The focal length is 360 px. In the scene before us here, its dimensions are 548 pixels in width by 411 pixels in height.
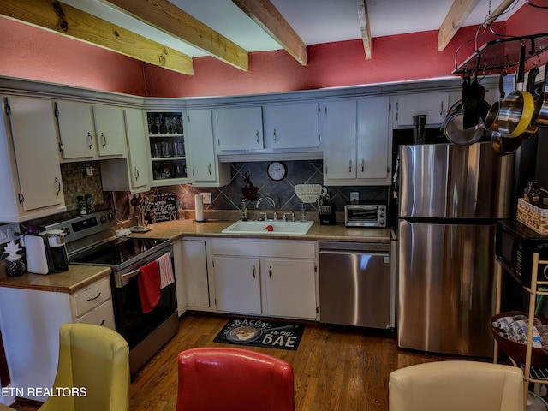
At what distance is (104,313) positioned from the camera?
2.42 meters

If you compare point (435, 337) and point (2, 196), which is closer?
point (2, 196)

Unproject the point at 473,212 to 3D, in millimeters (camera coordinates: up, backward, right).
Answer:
(-51, -2539, 1392)

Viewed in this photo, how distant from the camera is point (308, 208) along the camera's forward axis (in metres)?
3.64

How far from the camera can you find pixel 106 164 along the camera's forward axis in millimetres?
3217

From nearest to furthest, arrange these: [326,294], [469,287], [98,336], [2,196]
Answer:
[98,336]
[2,196]
[469,287]
[326,294]

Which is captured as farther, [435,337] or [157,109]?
[157,109]

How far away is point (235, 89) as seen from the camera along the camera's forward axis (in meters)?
3.69

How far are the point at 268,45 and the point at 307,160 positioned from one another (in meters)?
1.11

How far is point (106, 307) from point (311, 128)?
2147mm

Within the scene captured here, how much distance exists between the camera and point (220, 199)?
3857 mm

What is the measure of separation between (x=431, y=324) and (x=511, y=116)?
171cm

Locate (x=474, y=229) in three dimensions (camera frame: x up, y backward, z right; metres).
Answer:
(-0.16, -2.55, 1.40)

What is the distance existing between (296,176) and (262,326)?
4.77ft

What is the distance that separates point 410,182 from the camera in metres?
2.63

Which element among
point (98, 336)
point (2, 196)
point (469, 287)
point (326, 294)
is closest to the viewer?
point (98, 336)

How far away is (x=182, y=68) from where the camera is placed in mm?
3568

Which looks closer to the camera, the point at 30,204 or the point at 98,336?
the point at 98,336

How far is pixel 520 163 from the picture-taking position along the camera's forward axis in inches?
96.6

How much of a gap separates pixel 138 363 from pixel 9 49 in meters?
2.33

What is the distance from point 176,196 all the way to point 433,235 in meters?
2.59

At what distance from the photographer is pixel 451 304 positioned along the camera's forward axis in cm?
266

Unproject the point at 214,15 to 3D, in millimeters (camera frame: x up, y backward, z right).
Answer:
(1304, -2508, -409)
